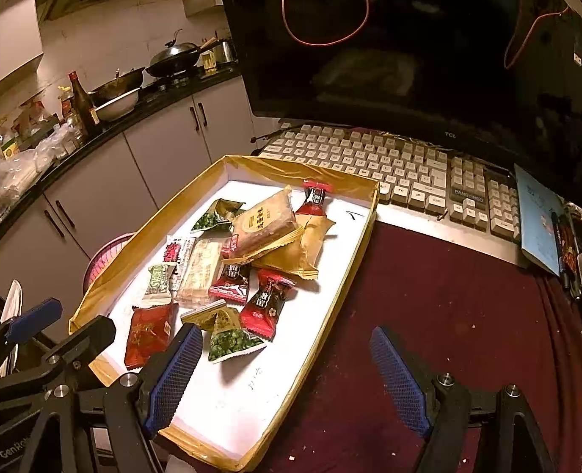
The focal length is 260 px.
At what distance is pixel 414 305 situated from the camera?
0.722ft

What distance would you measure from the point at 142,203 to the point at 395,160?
1.001 meters

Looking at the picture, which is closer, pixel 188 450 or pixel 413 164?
pixel 188 450

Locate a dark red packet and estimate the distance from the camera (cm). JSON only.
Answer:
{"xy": [149, 334], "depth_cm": 18.1}

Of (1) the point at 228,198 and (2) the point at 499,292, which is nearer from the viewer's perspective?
(2) the point at 499,292

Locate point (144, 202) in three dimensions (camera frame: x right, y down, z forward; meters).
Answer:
(-0.621, -0.154, 0.980)

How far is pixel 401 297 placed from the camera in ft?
0.751

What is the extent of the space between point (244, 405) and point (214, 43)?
1.575 metres

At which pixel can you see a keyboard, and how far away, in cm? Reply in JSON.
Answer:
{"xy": [384, 169], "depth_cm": 33.4}

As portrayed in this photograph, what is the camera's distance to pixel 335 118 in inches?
16.08

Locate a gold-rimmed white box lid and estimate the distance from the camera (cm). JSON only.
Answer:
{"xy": [354, 257], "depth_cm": 21.5}

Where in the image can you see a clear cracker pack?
(266, 223)

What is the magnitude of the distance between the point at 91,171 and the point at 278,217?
2.902 feet

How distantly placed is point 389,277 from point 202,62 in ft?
5.922

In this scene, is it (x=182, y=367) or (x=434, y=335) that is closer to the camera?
(x=182, y=367)

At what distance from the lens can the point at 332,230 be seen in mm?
293

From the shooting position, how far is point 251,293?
24.2cm

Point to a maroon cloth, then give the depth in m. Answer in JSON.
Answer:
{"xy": [448, 303], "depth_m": 0.217}

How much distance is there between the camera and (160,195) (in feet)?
3.434

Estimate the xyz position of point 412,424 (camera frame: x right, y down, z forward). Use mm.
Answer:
(41, 61, 63)

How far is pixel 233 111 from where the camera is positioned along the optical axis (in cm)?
127.5

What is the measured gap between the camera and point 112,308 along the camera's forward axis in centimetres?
23.6
